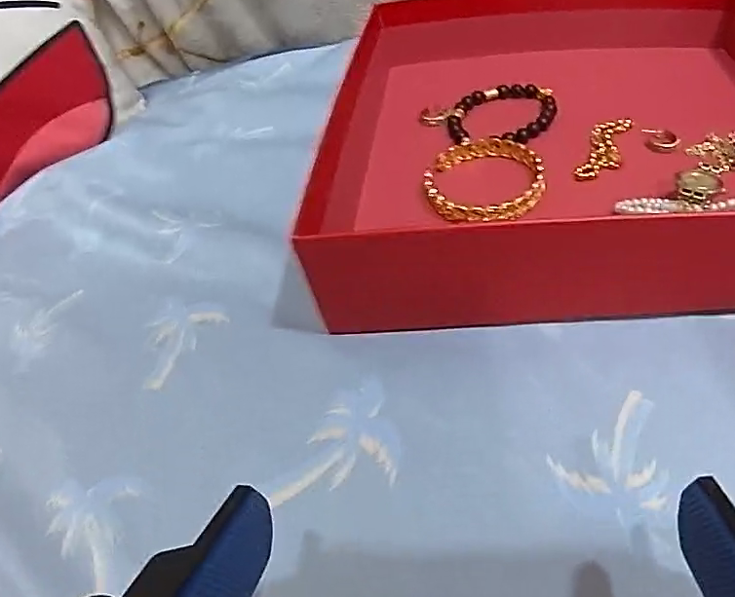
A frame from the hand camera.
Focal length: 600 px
**I'd like the distance from the camera to the surface at (520, 429). Report lengths in mm. Roughly is fine. Answer in JSON.**
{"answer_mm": 179}

**closest to cam between the surface at (403, 90) and the surface at (144, 503)? Answer in JSON.**
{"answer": "surface at (144, 503)"}

**Depth reading at the surface at (580, 567)? Report lengths in mm. Roughly is fine. Answer in JSON.**
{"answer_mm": 138}

**What distance is the surface at (153, 457) from the camera at? Report lengths in mm. Roughly is fine. Answer in JSON.**
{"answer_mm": 195}

**depth check: the surface at (184, 292) vs the surface at (495, 399), which is farther
Answer in JSON.**
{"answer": "surface at (184, 292)"}

